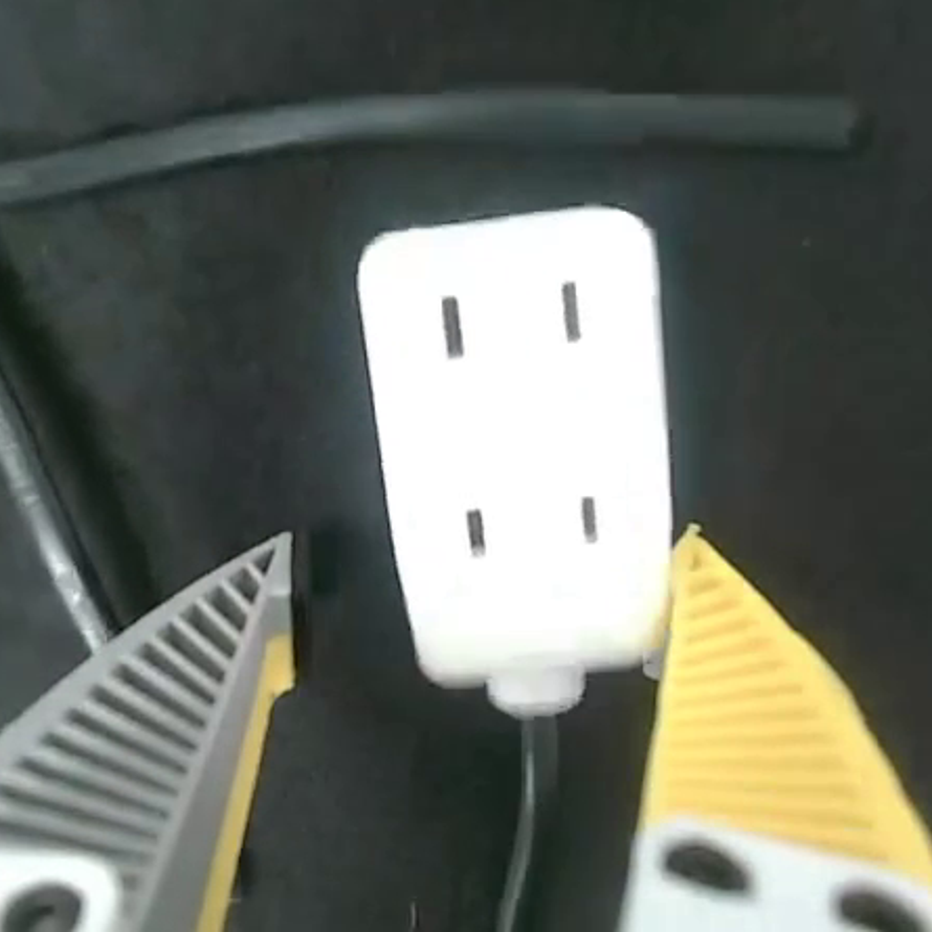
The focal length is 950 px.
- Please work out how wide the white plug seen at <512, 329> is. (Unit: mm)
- Roughly 31 millimeters.
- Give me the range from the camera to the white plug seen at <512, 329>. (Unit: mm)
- Roughly 101 millimeters.
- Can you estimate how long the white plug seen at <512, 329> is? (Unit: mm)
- Roughly 56 millimeters.
